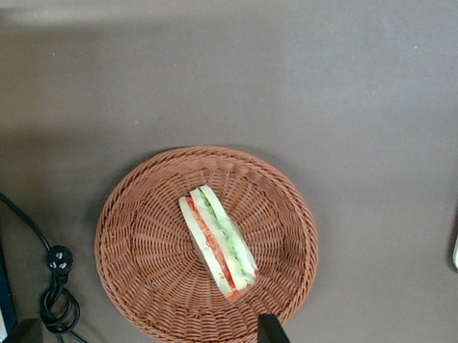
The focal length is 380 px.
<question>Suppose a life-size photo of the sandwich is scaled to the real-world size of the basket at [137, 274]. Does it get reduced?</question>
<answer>No</answer>
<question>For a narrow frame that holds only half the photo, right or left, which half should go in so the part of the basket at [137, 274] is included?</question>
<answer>Left</answer>
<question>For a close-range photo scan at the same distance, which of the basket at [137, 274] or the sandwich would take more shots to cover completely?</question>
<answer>The basket</answer>
